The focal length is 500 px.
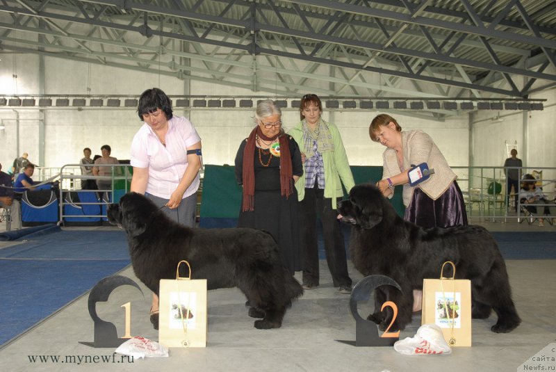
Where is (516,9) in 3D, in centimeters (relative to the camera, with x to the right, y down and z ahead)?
(583, -431, 1230)

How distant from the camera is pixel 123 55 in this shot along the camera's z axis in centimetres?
2045

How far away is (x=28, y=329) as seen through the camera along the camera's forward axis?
11.1 feet

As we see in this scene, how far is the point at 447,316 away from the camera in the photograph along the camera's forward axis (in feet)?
10.0

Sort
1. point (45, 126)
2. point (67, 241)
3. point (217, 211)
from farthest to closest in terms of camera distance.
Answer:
1. point (45, 126)
2. point (217, 211)
3. point (67, 241)

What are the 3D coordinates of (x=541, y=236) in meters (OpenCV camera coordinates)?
(4.92, 0.93, 9.41)

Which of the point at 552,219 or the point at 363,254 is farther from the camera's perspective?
the point at 552,219

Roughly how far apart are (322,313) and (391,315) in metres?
0.73

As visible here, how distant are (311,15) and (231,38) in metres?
6.80

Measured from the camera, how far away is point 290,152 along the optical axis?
402 centimetres

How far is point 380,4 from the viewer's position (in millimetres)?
12258

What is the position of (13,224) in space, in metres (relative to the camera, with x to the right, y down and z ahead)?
(-4.95, 0.73, 9.43)

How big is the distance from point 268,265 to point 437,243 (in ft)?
3.69

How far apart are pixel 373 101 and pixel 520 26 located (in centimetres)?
803

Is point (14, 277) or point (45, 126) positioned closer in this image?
point (14, 277)

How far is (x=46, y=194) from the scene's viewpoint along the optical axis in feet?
35.8

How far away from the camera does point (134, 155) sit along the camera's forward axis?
362 centimetres

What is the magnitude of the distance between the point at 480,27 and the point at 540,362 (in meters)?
9.35

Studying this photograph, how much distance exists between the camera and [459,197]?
3.87 metres

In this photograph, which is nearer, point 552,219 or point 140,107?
point 140,107

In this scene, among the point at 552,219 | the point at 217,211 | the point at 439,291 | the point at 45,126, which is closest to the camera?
the point at 439,291

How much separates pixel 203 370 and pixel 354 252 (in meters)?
1.28

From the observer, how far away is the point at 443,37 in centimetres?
1459
